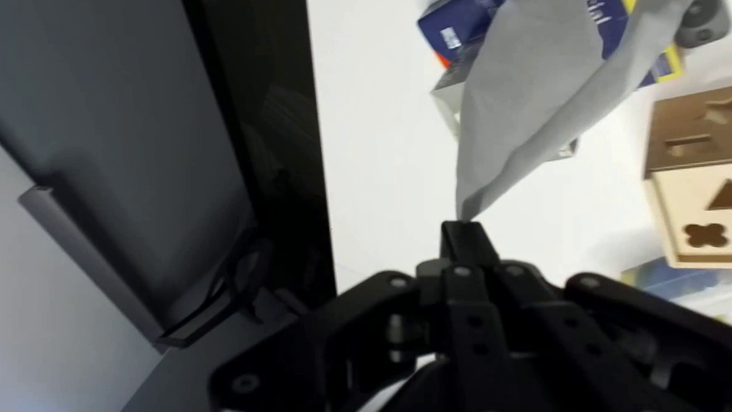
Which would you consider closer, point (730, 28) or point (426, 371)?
point (426, 371)

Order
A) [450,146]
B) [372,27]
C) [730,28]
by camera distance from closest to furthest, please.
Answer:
[730,28], [372,27], [450,146]

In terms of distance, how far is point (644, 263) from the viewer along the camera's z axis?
2.334 ft

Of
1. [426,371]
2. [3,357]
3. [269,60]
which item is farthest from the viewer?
[269,60]

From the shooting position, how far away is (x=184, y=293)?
2235 millimetres

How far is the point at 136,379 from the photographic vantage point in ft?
6.630

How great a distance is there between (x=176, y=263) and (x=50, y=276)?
60.0 cm

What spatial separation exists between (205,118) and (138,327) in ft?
3.076

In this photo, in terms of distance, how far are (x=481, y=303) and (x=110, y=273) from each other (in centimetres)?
188.0

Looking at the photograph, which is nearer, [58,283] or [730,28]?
[730,28]

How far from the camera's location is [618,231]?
702 mm

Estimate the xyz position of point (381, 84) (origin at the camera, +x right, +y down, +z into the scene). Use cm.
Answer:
(2.5, -19.1, 71.1)

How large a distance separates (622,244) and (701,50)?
0.337 metres

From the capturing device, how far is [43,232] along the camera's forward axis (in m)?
1.486

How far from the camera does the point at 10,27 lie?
1264 millimetres

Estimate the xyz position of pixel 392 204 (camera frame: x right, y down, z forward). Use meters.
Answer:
(0.055, -0.003, 0.929)

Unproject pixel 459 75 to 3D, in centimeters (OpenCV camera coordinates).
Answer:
(9.4, -13.2, 45.6)

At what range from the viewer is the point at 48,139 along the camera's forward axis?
144.2 cm

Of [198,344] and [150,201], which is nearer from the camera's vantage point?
[150,201]

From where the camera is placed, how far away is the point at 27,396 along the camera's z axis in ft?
5.179

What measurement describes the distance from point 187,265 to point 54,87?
1015 millimetres

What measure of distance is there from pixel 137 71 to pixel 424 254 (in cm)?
129.7

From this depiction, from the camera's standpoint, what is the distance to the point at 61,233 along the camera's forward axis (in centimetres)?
152.7
